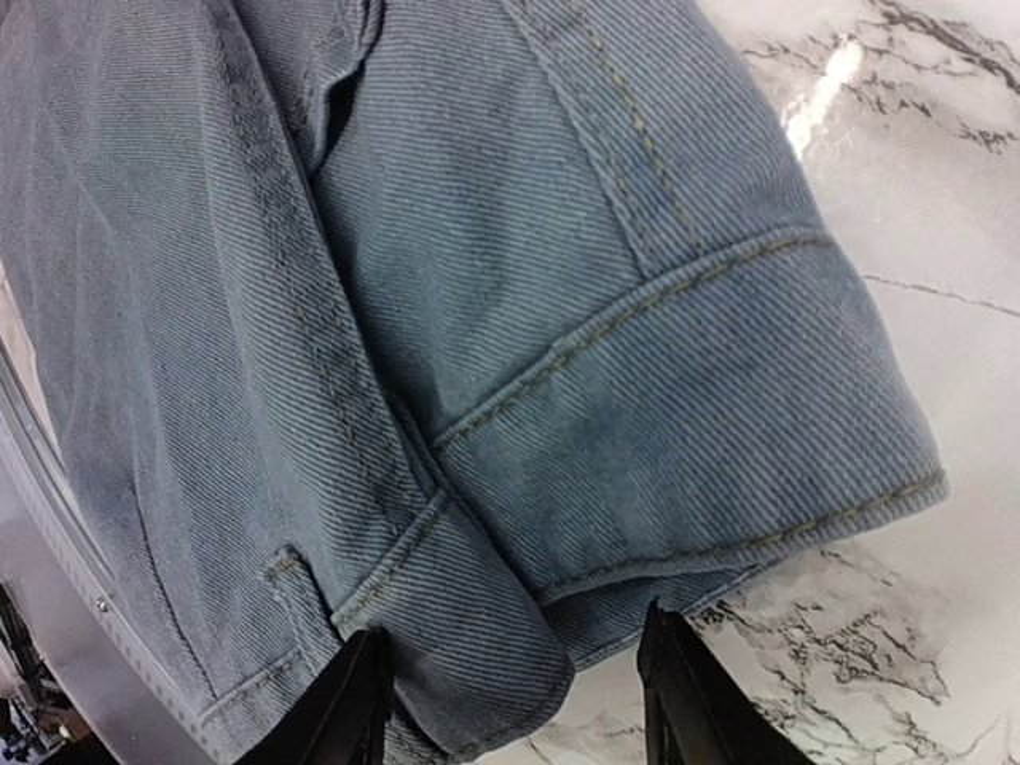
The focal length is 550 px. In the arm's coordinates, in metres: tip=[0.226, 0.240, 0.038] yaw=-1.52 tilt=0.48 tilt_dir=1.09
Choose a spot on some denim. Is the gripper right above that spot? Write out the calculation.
Denim: pixel (451, 322)
Spot straight below the gripper: (503, 657)
Offset right in the picture ≈ -0.016 m
Offset up in the picture ≈ 0.060 m
Picture right, in the arm's axes = (cos(yaw), sin(yaw)) = (cos(-1.52), sin(-1.52)) = (0.051, -0.999)
Picture up, in the arm's axes = (-sin(yaw), cos(yaw)) = (0.999, 0.051)
Move = offset right · picture right + offset up · picture up = -0.016 · (0.051, -0.999) + 0.060 · (0.999, 0.051) = (0.059, 0.019) m
Target = tip + move = (0.226, 0.240) + (0.059, 0.019) = (0.285, 0.259) m
Distance to move = √(0.059² + 0.019²) = 0.062 m
Lined up (within 0.02 m)? 0.062 ≥ 0.02, so no
